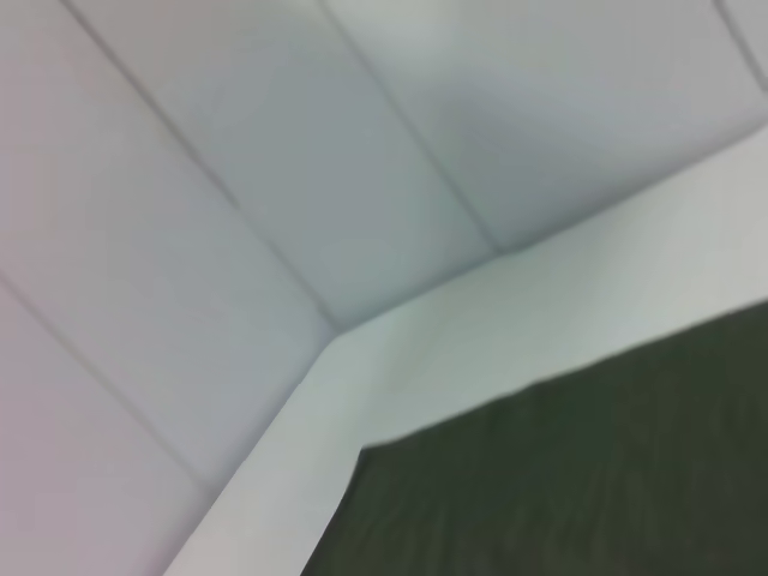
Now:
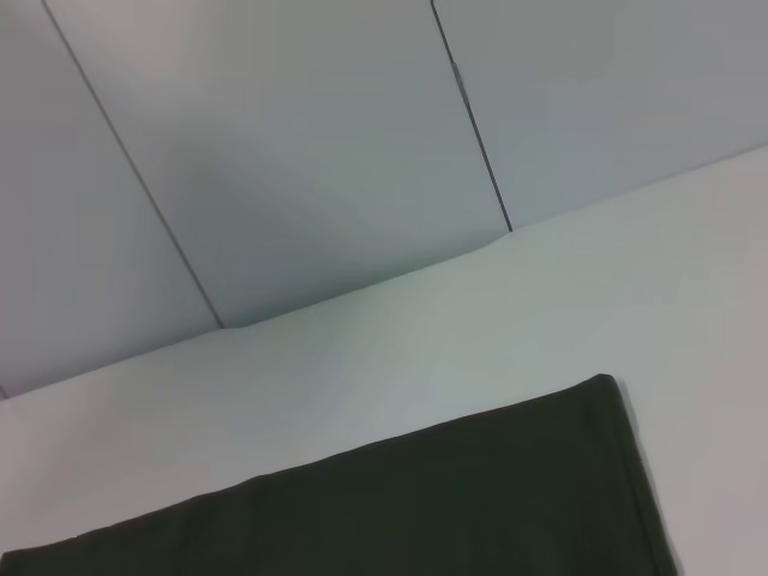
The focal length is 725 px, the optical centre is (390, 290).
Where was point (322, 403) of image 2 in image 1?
[589, 314]
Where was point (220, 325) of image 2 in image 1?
[499, 252]
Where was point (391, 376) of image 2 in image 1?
[651, 283]
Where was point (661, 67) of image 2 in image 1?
out of view
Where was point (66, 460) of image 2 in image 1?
[394, 377]
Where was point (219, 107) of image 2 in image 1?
[465, 62]
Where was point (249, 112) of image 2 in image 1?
[491, 59]
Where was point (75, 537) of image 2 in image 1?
[409, 434]
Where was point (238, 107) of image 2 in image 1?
[481, 57]
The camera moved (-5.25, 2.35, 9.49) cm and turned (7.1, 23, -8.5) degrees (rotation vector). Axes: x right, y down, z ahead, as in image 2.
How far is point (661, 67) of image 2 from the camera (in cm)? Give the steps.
Same point in image 1: out of view, so can't triangulate
Depth by eye ≈ 74.4 cm
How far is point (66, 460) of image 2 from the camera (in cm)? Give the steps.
Same point in image 1: (394, 377)
Lens distortion: small
Corrected for the turn = (394, 377) rotated by (-7.1, -23, 8.5) degrees = (62, 459)
Shift in x = 62 - 66 = -4 px, too small to triangulate
Depth by eye ≈ 78.8 cm
